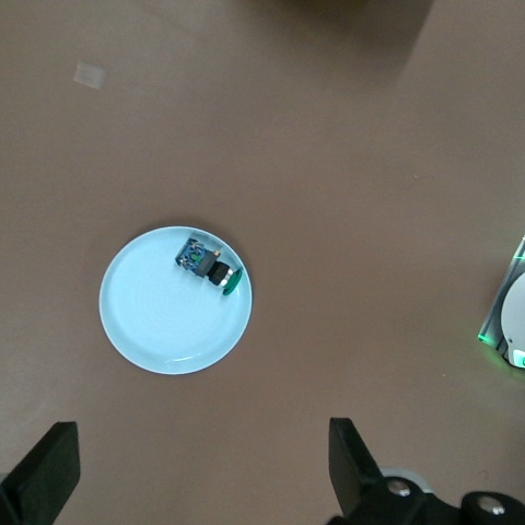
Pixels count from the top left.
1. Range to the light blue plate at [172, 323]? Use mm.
529 mm
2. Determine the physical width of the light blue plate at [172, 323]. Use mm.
183 mm
